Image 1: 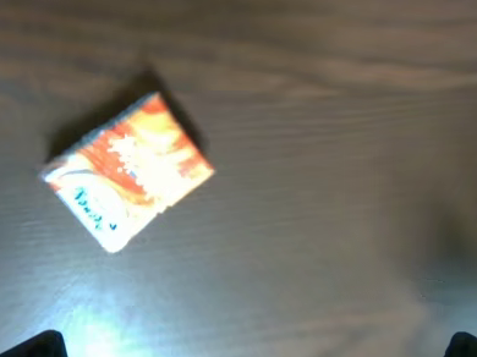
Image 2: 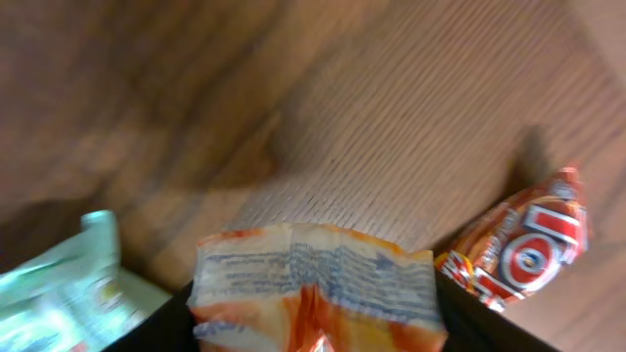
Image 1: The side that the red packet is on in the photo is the left.
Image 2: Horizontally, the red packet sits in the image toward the right.
